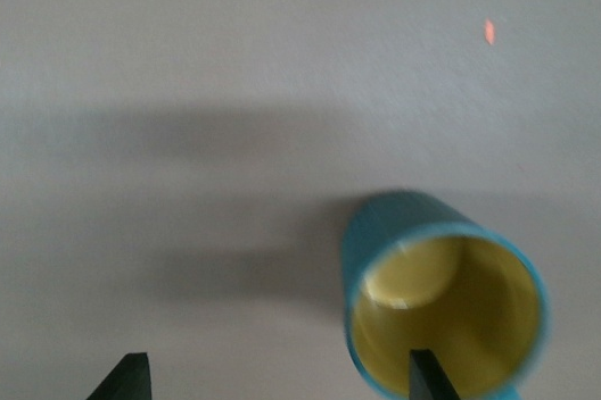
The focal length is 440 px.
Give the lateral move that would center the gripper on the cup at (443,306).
Right 9.1 centimetres
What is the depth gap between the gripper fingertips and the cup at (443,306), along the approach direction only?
9.3 centimetres
